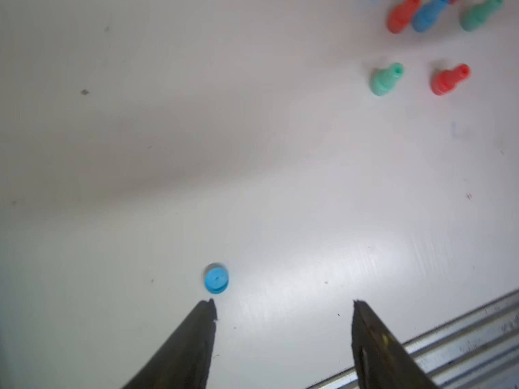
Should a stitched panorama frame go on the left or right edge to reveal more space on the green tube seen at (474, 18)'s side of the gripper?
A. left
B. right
B
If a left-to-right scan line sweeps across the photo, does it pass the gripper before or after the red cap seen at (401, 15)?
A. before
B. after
A
